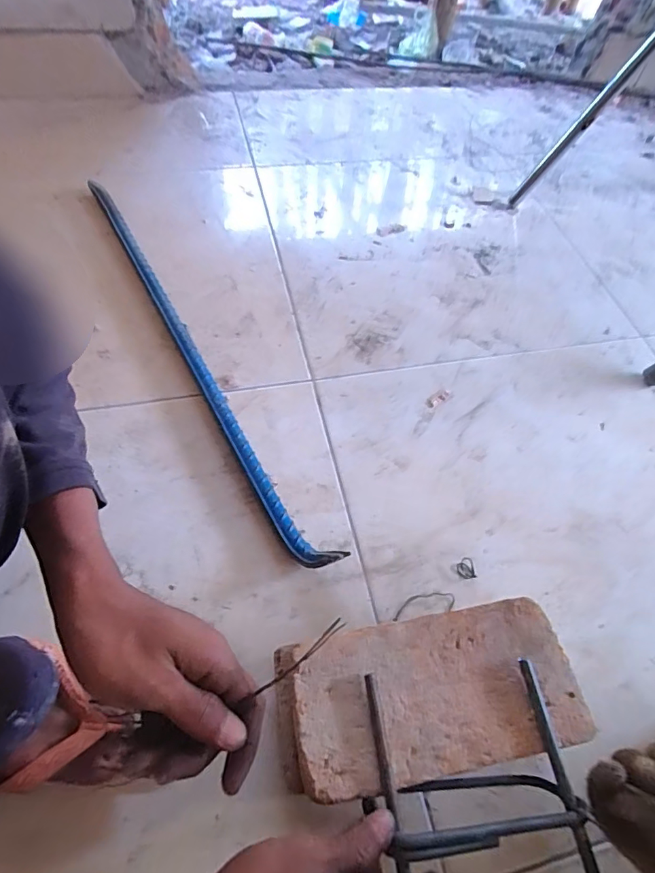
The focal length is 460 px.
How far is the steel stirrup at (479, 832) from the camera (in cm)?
31.7
